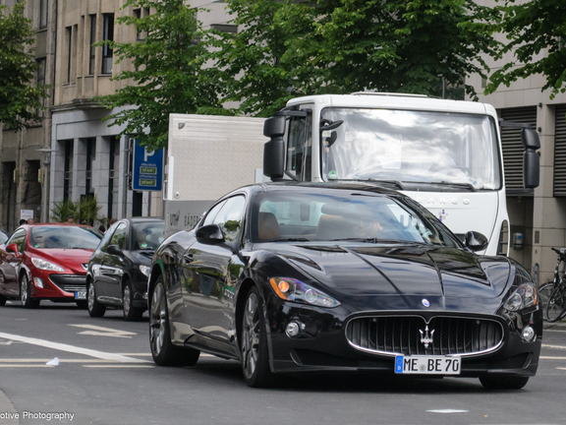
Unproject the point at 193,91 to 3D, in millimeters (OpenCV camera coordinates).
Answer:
(-2166, -2924, 31589)

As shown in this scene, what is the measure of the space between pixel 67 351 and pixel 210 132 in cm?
697

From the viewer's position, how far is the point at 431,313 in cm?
868

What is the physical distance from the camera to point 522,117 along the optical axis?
99.6 feet

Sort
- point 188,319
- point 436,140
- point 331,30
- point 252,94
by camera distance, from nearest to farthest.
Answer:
point 188,319, point 436,140, point 331,30, point 252,94

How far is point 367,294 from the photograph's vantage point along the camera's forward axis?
344 inches

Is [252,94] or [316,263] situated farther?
[252,94]

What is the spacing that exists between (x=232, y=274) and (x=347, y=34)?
46.3 ft

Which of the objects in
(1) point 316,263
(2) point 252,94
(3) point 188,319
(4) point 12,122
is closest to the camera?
(1) point 316,263

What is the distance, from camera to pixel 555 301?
20869 millimetres

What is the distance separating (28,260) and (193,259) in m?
13.4

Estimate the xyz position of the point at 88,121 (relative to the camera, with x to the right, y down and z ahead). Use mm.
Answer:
(-7737, -3624, 52264)

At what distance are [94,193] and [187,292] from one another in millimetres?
42246

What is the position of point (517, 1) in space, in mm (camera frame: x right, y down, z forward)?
(5272, -4741, 29512)

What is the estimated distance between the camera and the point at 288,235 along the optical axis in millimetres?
9906

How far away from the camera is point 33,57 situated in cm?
4970

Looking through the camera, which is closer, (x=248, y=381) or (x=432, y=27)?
(x=248, y=381)

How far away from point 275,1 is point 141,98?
530 cm

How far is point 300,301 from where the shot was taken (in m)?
8.80

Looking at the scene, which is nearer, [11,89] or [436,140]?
[436,140]

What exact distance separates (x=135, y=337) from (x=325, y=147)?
3.24 metres

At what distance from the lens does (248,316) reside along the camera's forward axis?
30.7ft

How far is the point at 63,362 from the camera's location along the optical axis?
11543 mm
